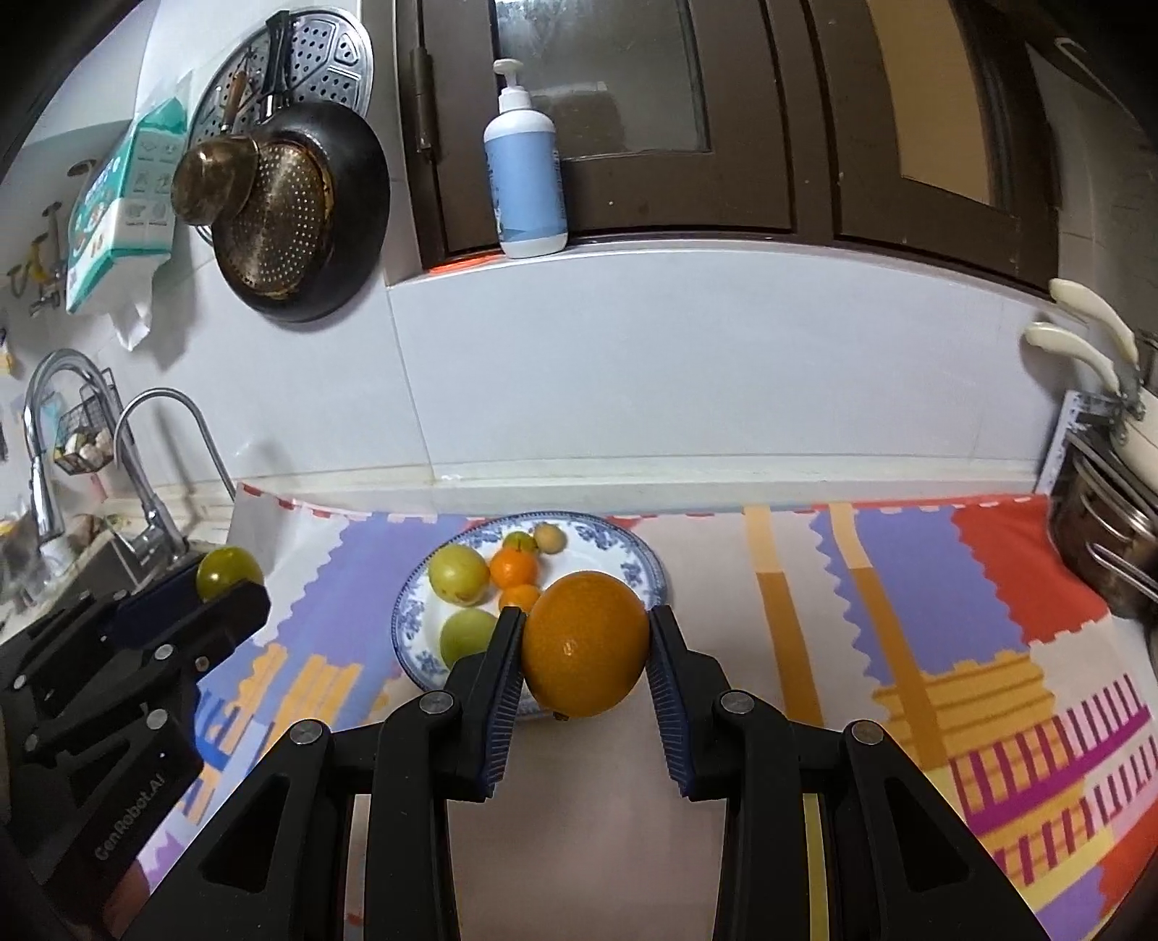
the orange seen at (585, 635) width estimate = 3.2 cm
the orange seen at (585, 635) vs the blue-and-white plate closest = The orange
